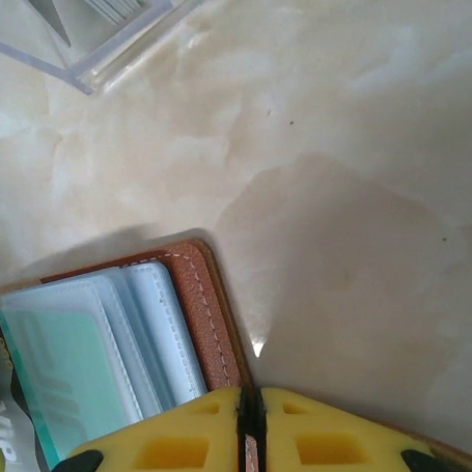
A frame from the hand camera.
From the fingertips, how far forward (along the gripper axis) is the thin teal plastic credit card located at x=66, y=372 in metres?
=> 0.020m.
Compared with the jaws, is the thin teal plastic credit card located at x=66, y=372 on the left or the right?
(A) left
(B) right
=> (A) left
